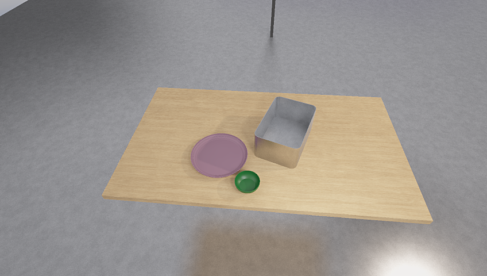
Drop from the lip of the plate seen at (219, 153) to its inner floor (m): 0.016 m
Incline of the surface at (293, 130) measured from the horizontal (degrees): 0 deg
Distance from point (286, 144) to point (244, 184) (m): 0.288 m
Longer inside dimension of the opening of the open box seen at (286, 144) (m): 0.278 m
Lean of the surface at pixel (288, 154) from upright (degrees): 0 deg
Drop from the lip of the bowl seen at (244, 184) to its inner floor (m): 0.030 m
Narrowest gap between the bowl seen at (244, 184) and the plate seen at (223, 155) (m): 0.022 m
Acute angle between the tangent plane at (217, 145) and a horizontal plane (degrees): 0 deg
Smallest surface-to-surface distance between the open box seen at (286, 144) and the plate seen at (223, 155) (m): 0.029 m
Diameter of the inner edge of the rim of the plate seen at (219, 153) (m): 0.241 m
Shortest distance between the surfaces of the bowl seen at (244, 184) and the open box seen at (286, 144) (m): 0.102 m
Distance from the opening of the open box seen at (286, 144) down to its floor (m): 0.126 m
